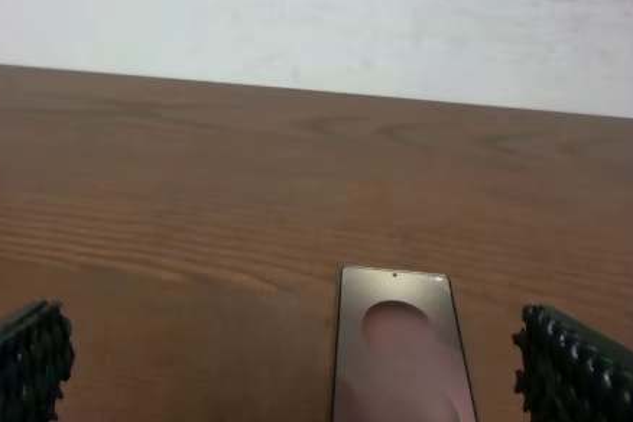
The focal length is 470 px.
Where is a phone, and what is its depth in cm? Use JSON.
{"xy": [402, 382], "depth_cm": 27.0}
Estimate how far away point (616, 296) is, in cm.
33.6
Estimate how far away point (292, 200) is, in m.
0.413
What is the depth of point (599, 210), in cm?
43.0
